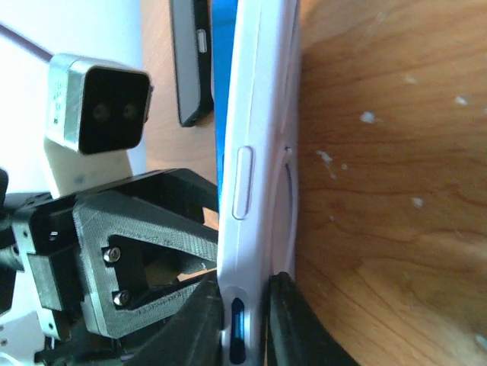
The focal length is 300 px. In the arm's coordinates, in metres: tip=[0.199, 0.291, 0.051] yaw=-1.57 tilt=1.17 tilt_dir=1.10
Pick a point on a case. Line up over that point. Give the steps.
Case: pixel (262, 114)
Spot straight below the gripper: (352, 262)
Gap right in the picture ≈ 0.023 m (measured in the arm's xy plane; from this camera angle, the point appears left of the landing spot)
Gap up in the picture ≈ 0.050 m
Picture right, in the arm's axes = (cos(yaw), sin(yaw)) = (cos(-1.57), sin(-1.57)) = (0.001, -1.000)
Picture up, in the arm's axes = (-sin(yaw), cos(yaw)) = (1.000, 0.001)
Move = gap right × picture right + gap up × picture up = 0.023 × (0.001, -1.000) + 0.050 × (1.000, 0.001) = (0.050, -0.023) m
New position = tip + move = (0.199, 0.291) + (0.050, -0.023) = (0.249, 0.268) m
Length of the move = √(0.050² + (-0.023)²) = 0.055 m
Lined up already (within 0.02 m)? 0.055 ≥ 0.02, so no
